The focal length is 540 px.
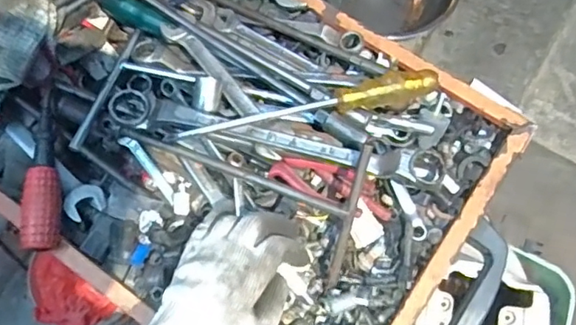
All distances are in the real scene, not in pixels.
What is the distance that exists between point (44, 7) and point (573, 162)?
1275mm

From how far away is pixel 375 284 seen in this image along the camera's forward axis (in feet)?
1.612

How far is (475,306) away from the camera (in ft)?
1.601

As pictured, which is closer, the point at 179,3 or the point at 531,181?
the point at 179,3

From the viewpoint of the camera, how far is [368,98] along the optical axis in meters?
0.468

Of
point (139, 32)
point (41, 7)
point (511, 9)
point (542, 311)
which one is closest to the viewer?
point (41, 7)

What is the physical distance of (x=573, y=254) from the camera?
1.308 meters

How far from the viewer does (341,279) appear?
49.0 centimetres

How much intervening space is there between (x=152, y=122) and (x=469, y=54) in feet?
3.796

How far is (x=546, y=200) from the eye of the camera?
4.458 ft

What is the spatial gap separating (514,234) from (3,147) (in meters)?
1.128

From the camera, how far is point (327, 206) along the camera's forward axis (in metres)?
0.463

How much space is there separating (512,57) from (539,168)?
303 mm

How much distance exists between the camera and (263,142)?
463 mm

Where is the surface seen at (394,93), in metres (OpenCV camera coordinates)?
(0.093, -0.060, 0.473)

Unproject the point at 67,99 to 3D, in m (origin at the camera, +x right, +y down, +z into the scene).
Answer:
(-0.213, -0.061, 0.526)

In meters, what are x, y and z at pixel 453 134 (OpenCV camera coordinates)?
(0.157, -0.027, 0.517)

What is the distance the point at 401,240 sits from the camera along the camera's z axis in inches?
19.02

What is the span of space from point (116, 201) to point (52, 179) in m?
0.059

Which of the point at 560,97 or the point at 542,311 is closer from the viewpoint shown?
the point at 542,311

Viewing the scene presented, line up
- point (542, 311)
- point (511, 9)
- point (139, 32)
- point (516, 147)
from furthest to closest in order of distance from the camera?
point (511, 9) → point (542, 311) → point (139, 32) → point (516, 147)

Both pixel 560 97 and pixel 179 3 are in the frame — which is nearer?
pixel 179 3

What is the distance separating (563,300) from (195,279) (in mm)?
934
